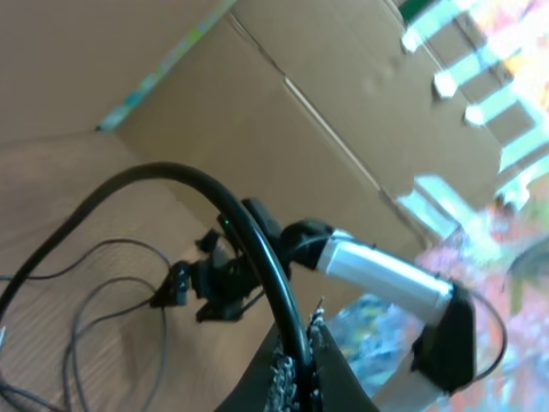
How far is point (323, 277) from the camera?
106.4 cm

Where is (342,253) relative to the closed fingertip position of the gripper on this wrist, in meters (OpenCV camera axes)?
(0.089, 0.032, 0.417)

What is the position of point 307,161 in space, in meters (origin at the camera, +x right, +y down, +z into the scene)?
(0.088, -0.116, 0.977)

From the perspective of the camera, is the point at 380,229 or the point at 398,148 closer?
the point at 398,148

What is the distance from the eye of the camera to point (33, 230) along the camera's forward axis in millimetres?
634

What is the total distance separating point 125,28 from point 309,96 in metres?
0.43

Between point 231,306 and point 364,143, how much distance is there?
56.1 cm

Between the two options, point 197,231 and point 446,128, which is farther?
point 197,231

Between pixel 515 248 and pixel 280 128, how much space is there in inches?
28.39

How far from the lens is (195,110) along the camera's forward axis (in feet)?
3.24

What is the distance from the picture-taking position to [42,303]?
560 millimetres

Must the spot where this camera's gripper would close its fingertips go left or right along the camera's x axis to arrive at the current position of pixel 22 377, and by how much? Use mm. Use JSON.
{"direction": "left", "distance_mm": 314}

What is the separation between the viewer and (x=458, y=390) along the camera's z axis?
0.46 meters

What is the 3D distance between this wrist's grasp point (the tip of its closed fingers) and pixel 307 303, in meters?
1.04

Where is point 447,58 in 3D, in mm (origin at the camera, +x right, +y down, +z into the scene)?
(416, -353, 854)

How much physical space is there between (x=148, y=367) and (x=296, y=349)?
622 millimetres

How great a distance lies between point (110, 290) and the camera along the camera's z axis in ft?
2.19

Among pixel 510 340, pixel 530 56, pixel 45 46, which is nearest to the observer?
pixel 45 46

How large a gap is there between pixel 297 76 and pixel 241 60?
0.14m

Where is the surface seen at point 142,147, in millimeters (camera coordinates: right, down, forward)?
(-357, -161, 1043)

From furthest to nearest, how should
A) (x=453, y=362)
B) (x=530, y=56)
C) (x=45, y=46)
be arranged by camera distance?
(x=530, y=56)
(x=45, y=46)
(x=453, y=362)

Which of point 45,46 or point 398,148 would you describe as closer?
point 45,46

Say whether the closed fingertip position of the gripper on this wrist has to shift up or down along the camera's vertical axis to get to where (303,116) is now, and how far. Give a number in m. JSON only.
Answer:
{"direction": "up", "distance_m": 0.263}

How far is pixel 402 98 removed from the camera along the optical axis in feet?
2.94

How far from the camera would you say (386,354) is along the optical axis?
113.2 cm

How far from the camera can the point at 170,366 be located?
650 mm
